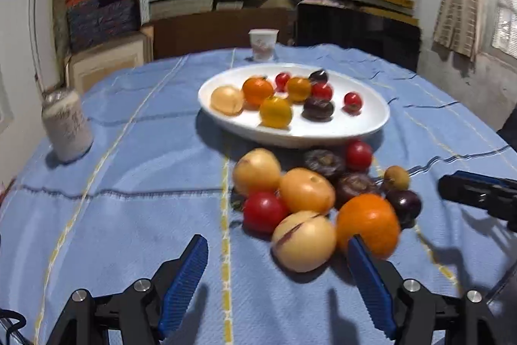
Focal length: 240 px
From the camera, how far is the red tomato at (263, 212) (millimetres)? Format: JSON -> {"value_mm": 158}
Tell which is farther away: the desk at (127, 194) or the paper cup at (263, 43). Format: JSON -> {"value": "paper cup"}
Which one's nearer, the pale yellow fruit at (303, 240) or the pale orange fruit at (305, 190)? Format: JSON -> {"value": "pale yellow fruit"}
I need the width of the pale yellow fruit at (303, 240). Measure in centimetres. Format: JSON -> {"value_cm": 4.1}
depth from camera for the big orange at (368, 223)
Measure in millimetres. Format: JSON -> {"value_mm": 132}
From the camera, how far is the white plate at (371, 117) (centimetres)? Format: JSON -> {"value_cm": 29.2}
